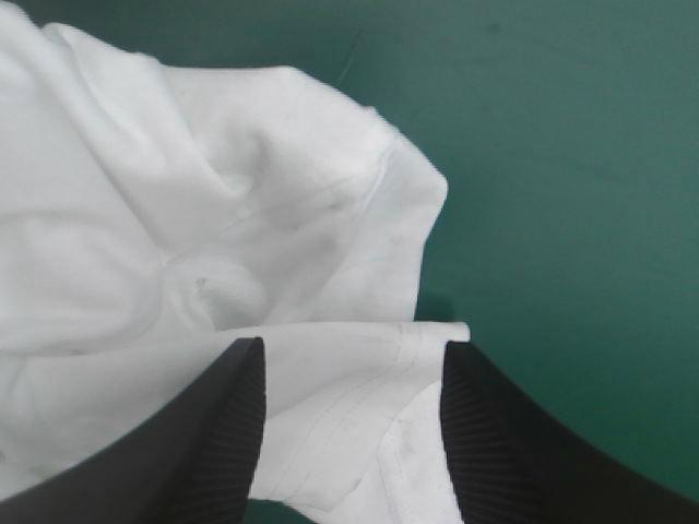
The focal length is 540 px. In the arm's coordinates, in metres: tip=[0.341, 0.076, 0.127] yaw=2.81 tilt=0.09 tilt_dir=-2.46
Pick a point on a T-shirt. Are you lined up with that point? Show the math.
T-shirt: at (220, 218)
Going straight down, the gripper lands at: (348, 322)
Offset right in the picture ≈ -0.034 m
Offset up in the picture ≈ 0.029 m
Picture right, in the arm's axes = (cos(yaw), sin(yaw)) = (cos(2.81), sin(2.81)) = (-0.946, 0.326)
Picture up, in the arm's axes = (-sin(yaw), cos(yaw)) = (-0.326, -0.946)
Move = offset right × picture right + offset up × picture up = -0.034 × (-0.946, 0.326) + 0.029 × (-0.326, -0.946) = (0.023, -0.039) m
Goal = tip + move = (0.341, 0.076) + (0.023, -0.039) = (0.364, 0.037) m
Length of the move = √(0.023² + (-0.039)²) = 0.045 m
Lined up (within 0.02 m)? 0.045 ≥ 0.02, so no
